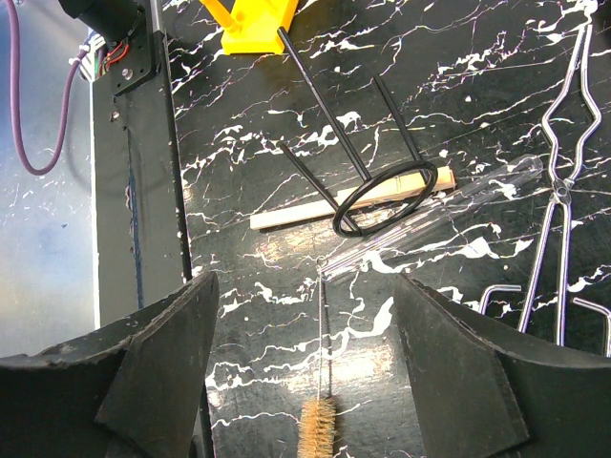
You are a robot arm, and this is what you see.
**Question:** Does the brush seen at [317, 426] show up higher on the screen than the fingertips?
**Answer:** No.

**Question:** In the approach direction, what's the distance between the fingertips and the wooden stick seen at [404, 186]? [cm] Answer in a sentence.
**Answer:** Along where the gripper points, the separation between its tips and the wooden stick seen at [404, 186] is 12.9cm.

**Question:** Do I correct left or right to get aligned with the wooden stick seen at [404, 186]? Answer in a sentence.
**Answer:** Relative to my fingers, the wooden stick seen at [404, 186] is on my right.

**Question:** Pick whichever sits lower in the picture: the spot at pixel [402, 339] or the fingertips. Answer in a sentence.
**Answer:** The spot at pixel [402, 339] is lower in the picture.

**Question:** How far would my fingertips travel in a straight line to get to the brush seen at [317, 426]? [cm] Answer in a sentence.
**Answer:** The gap between the jaw tips and the brush seen at [317, 426] is about 17.3cm.

